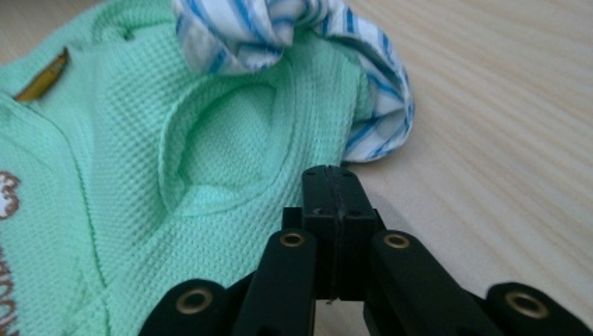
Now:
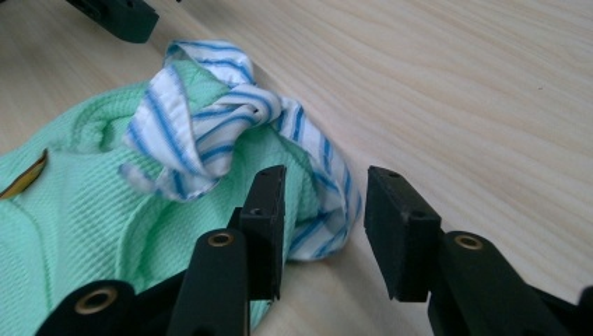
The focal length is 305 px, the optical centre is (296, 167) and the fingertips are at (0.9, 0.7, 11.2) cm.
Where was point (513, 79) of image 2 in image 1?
out of view
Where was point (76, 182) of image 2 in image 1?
[112, 65]
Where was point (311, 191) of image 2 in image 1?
[367, 88]
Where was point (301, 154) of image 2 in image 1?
[352, 55]
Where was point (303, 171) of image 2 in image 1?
[359, 67]
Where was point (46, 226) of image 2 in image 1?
[72, 128]
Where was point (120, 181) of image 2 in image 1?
[162, 66]
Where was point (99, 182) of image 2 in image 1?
[139, 66]
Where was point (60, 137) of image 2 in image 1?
[79, 37]
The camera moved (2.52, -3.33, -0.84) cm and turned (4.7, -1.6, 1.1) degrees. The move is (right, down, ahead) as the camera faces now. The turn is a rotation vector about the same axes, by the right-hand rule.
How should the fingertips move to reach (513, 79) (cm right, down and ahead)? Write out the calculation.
Match in image 1: out of view, so can't triangulate
Depth ≈ 16.4 cm
Right of the camera ≈ 11.9 cm
Down from the camera ≈ -4.8 cm
From the fingertips = (right, down, depth) - fingertips = (11.9, -4.8, 16.4) - (0.9, 0.7, 11.2) = (11.0, -5.5, 5.2) cm
If I closed now, would that point be between the fingertips? no
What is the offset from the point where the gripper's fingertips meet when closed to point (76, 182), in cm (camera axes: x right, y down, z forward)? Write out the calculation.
Match in image 1: (112, 65)
Lens distortion: small
Corrected for the turn = (112, 65) rotated by (-4.7, 1.6, -1.1) degrees = (126, 97)
Shift in y = 97 - 182 = -85 px
Pixels from centre = 97 - 167 = -70 px
Depth = (focal length · move down - pixels from centre · move ahead) / shift = (305 · (-3.33) - (-70) · (-0.84)) / (-85) = (-1015.65 - 58.8) / (-85) = -1074.45 / (-85) = 12.6 cm
Right of the camera = (x - centre x) · depth / focal length = (76 - 296) · 12.6 / 305 = -9.1 cm
Down from the camera = (y - centre y) · depth / focal length = (182 - 167) · 12.6 / 305 = 0.6 cm
From the fingertips = (right, down, depth) - fingertips = (-9.1, 0.6, 12.6) - (0.9, 0.7, 11.2) = (-10.0, -0.1, 1.4) cm
If I closed now, would that point be between the fingertips? no
